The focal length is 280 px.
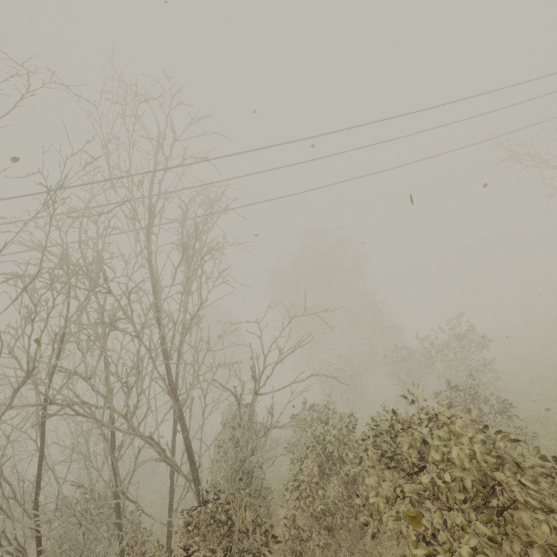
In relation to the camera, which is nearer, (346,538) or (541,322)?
(346,538)

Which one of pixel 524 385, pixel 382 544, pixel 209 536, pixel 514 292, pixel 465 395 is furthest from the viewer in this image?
pixel 514 292

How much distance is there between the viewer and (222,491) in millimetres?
5754

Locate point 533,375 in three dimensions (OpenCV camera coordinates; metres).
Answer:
(13.68, 5.21, 14.96)

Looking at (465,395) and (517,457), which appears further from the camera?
(465,395)

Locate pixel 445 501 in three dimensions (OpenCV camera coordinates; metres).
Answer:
(2.32, 3.10, 3.87)

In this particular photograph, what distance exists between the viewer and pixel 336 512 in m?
7.17

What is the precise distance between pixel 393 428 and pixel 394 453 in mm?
634

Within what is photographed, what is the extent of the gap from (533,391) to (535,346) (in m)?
10.9

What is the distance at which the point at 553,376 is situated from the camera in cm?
1341

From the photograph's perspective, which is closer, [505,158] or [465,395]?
[465,395]

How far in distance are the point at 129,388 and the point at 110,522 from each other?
2715 mm

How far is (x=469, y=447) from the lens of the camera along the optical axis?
3680 millimetres

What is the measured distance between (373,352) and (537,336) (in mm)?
16475

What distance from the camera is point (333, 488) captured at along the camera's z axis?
6656mm

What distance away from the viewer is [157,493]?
595 inches

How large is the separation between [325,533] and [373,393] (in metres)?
19.2

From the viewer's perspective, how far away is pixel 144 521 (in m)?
11.4

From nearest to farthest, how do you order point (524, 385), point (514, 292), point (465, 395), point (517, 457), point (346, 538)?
point (517, 457) → point (346, 538) → point (465, 395) → point (524, 385) → point (514, 292)

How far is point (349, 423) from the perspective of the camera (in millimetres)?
8539

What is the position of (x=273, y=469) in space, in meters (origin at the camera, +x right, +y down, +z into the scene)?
(-0.22, 8.98, 13.09)

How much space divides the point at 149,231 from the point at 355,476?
8.91 metres
